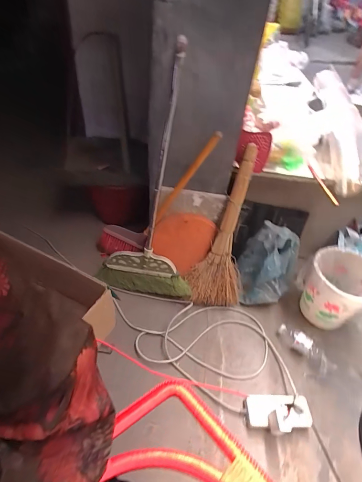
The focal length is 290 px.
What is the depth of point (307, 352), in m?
0.954
